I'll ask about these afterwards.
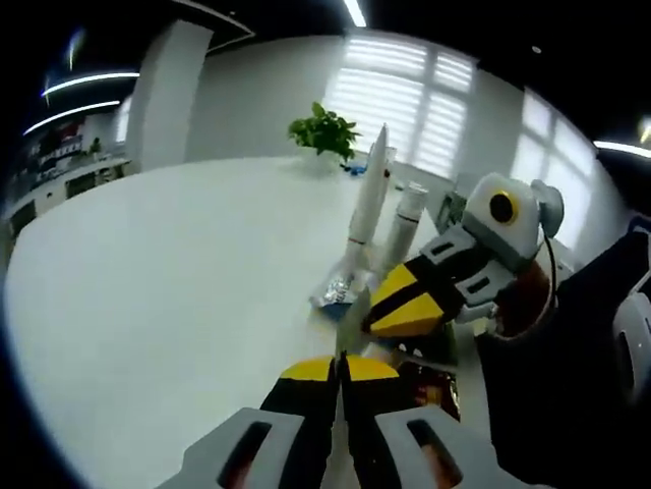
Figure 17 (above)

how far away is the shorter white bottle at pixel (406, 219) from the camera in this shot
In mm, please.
256

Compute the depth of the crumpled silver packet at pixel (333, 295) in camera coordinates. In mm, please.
218

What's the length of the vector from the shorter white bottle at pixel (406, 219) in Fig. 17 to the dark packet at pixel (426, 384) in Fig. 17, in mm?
189

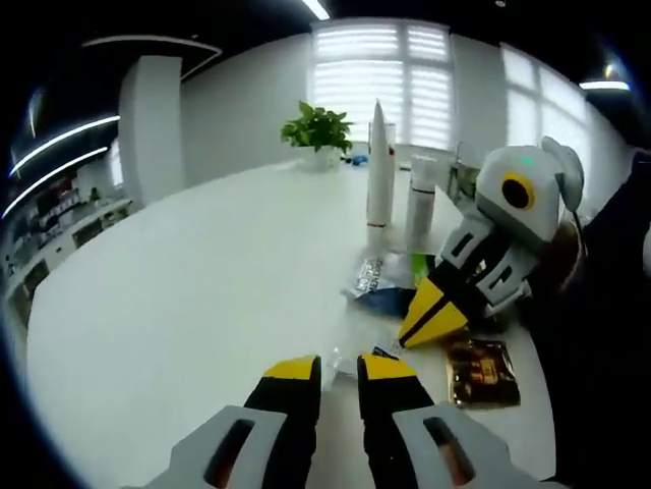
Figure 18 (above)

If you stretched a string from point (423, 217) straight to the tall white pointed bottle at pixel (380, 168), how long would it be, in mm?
80

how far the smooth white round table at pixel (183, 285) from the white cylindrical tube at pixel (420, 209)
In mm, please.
302

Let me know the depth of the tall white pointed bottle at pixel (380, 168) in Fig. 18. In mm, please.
233

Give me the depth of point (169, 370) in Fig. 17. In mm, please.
104

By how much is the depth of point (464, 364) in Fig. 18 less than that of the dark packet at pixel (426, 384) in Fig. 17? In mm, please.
20

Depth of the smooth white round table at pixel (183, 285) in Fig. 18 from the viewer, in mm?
210

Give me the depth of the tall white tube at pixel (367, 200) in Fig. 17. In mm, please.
257

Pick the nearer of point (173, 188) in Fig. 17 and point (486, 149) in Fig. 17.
point (173, 188) in Fig. 17

